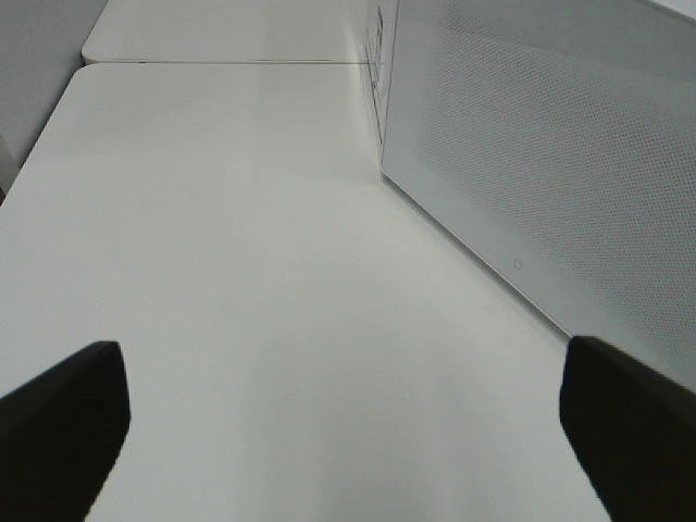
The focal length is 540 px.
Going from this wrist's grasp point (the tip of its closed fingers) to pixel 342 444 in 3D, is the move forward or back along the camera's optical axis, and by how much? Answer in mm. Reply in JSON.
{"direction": "forward", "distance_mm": 197}

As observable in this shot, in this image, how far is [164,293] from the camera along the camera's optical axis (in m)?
0.397

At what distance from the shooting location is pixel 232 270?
1.355 feet

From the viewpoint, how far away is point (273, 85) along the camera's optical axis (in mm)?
589

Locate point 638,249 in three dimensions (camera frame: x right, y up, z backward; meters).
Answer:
(0.156, -0.007, -0.288)

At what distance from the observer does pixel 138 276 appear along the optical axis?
1.341 feet

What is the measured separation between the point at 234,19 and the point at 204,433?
55.2 cm

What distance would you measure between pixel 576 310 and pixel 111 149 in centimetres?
43.5

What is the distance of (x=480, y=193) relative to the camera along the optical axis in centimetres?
38.1

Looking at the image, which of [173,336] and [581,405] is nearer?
[581,405]

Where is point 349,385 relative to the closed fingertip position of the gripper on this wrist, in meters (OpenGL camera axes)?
(0.002, -0.063, -0.223)

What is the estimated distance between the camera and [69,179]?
491 mm

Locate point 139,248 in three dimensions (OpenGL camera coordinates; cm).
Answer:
(-16.4, -0.9, -42.9)

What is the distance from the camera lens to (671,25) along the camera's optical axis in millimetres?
229

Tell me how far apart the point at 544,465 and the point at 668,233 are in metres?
0.145

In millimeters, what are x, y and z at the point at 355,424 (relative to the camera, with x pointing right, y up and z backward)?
(5, -113, -326)

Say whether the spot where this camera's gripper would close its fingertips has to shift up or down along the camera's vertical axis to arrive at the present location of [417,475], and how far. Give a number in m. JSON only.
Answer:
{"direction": "down", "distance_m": 0.103}

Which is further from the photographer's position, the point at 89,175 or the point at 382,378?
the point at 89,175

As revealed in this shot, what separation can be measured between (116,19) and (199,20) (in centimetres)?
11.4

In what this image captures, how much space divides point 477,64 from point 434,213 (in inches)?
5.37

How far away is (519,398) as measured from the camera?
33.6 centimetres

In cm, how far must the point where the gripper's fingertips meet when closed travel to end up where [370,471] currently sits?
21.2

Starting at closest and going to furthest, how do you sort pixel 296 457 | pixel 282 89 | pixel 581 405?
pixel 581 405 → pixel 296 457 → pixel 282 89

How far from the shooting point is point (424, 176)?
1.413ft

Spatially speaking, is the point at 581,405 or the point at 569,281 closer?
the point at 581,405

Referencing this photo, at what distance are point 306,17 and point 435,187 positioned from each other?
1.238 ft

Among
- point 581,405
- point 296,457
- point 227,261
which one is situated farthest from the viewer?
point 227,261
